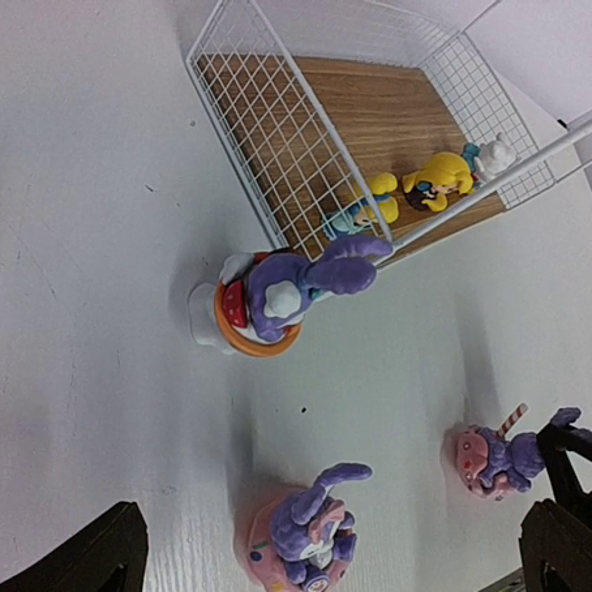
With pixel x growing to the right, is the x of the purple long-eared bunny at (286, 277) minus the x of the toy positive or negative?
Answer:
Negative.
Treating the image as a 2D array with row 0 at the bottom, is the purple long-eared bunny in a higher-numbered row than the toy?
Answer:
No.
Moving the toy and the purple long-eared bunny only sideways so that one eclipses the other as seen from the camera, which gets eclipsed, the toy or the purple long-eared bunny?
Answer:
The toy.
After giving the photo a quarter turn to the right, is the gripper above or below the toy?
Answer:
Above.
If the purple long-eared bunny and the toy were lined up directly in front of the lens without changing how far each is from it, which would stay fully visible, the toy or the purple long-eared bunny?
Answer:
The purple long-eared bunny.
